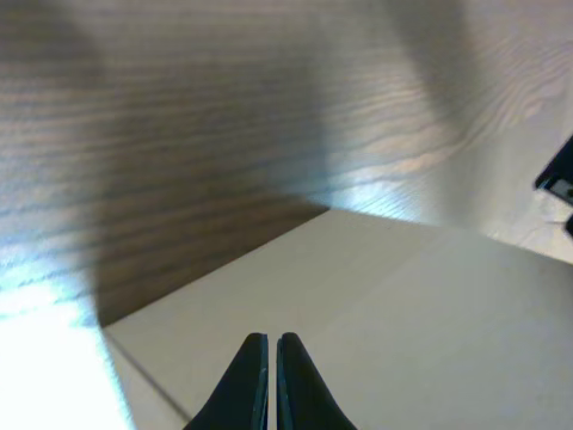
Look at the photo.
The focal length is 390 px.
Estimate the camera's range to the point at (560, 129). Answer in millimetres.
829 mm
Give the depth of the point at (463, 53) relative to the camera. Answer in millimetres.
447 mm
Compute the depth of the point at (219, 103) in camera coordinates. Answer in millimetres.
227 mm
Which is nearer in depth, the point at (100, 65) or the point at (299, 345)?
the point at (299, 345)
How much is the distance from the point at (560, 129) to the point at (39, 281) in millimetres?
973 mm
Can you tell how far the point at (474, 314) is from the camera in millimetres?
176 mm
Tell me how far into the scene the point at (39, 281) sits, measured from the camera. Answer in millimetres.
173 mm
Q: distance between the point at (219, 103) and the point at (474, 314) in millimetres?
173 mm
